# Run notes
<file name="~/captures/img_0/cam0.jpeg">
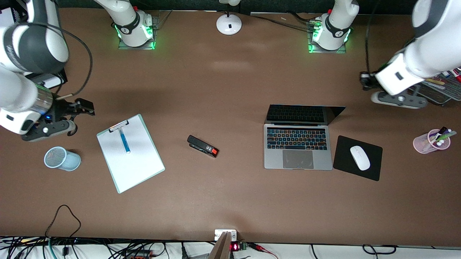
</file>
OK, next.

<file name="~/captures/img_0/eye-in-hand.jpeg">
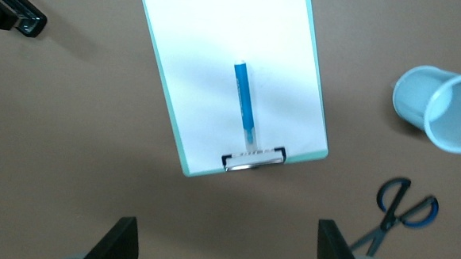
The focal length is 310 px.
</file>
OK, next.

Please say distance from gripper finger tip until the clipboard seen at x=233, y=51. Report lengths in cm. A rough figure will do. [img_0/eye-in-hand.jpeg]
About 30 centimetres from the clipboard seen at x=233, y=51.
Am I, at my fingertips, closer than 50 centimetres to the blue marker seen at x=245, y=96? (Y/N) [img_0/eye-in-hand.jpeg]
Y.
